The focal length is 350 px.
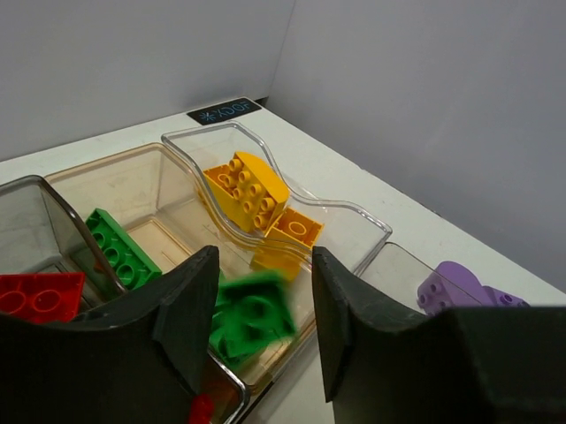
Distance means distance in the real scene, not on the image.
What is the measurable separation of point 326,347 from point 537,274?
0.44 meters

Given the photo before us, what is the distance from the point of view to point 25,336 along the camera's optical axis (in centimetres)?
4.1

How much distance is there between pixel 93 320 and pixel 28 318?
137 mm

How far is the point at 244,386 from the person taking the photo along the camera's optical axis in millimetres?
135

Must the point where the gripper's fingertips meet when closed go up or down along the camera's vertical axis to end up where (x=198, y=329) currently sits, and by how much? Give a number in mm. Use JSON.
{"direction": "down", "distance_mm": 20}

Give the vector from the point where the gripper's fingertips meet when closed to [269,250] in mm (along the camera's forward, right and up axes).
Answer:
(81, 1, -6)

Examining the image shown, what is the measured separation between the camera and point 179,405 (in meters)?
0.09

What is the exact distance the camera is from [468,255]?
36.0 cm

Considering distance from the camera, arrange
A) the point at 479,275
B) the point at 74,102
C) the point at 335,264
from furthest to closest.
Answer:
the point at 479,275
the point at 74,102
the point at 335,264

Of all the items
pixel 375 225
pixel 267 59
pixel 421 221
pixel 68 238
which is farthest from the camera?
pixel 267 59

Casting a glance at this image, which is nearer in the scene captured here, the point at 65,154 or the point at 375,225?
the point at 375,225

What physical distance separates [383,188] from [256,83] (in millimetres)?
238

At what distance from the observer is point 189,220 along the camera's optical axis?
267mm

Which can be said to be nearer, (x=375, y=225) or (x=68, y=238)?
(x=68, y=238)

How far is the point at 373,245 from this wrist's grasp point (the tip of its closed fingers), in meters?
0.11

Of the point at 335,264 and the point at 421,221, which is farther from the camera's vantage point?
the point at 421,221

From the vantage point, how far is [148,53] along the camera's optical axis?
326 millimetres

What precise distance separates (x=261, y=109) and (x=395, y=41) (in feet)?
0.61

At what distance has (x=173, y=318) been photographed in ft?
0.28

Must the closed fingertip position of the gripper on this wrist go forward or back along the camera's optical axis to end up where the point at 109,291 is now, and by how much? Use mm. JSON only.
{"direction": "forward", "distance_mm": 36}

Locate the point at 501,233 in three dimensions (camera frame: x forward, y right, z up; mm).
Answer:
(425, 279, -23)

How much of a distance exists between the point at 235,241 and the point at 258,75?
33.9 centimetres

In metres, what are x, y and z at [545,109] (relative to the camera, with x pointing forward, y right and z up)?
(0.352, 0.276, 0.109)

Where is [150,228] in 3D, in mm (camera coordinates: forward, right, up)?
(266, -96, -10)

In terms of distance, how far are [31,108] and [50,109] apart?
15 mm

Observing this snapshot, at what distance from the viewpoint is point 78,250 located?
0.19 meters

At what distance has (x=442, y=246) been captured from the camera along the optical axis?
35.9 centimetres
